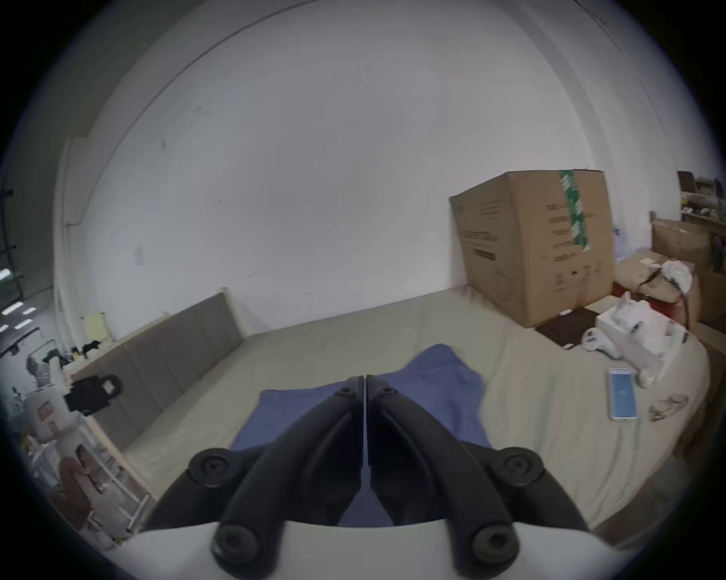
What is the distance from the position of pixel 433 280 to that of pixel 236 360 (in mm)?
1181

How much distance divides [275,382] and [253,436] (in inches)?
10.59

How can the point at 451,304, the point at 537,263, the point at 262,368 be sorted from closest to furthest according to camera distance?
the point at 537,263
the point at 262,368
the point at 451,304

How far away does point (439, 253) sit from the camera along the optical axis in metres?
1.135

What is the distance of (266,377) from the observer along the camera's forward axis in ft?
2.464

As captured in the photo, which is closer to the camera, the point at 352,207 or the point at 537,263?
the point at 537,263

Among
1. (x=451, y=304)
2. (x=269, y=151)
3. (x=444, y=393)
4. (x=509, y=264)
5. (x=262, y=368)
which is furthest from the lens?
(x=269, y=151)

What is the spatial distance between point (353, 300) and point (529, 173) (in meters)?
1.055

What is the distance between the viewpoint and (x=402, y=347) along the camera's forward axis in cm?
71.9

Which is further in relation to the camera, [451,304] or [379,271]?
[379,271]

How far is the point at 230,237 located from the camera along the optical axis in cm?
120.5

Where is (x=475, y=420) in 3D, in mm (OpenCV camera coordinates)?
(229, 265, 345)

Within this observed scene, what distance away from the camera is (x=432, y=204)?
106.7 cm

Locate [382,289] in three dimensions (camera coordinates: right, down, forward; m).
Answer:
(0.111, -0.004, 1.217)

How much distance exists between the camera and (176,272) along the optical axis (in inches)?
51.51

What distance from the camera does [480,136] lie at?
3.003ft

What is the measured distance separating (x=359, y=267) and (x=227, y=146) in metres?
1.222

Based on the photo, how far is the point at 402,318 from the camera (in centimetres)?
96.2

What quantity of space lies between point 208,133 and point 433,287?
189.4cm

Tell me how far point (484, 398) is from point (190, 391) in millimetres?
1181

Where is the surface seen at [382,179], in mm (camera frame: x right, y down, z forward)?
(103, -597, 1053)

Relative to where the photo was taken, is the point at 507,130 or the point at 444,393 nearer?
the point at 444,393

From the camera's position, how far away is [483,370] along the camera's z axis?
47.8 centimetres
